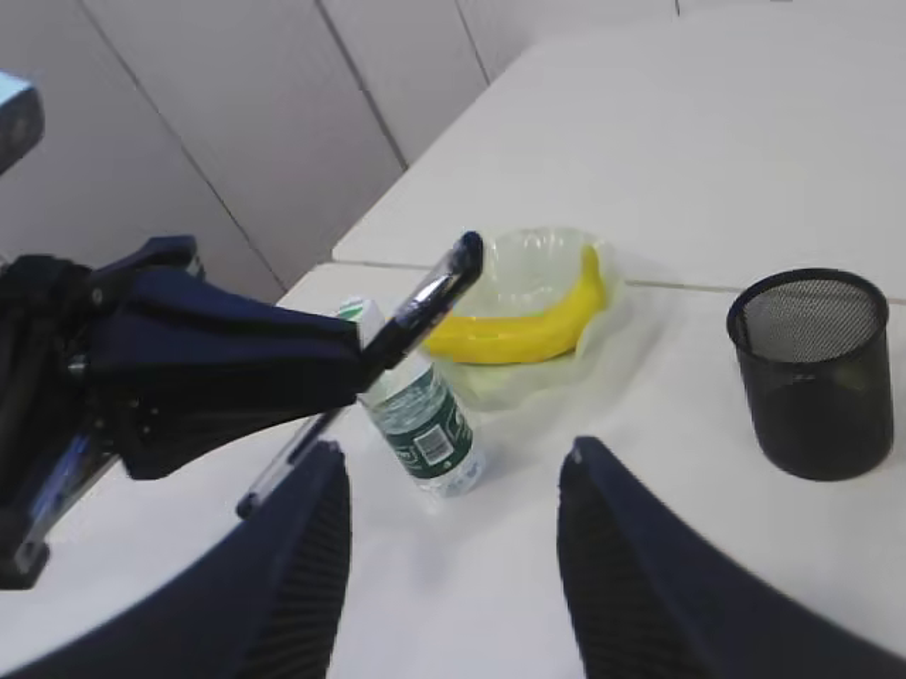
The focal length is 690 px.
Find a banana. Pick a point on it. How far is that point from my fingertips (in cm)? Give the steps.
Where the fingertips would meet: pixel (449, 458), depth: about 12.1 cm
Banana: pixel (545, 335), depth: about 59.5 cm
Forward = object depth - fingertip depth = 59.5 - 12.1 = 47.4 cm
Right of the fingertips: about 7.8 cm
Down from the fingertips: about -0.5 cm
Straight-line distance = sqrt(forward^2 + right^2 + down^2) = sqrt(47.4^2 + 7.8^2 + (-0.5)^2) = 48.0 cm
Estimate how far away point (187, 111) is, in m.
1.38
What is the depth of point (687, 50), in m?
0.98
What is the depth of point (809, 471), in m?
0.43
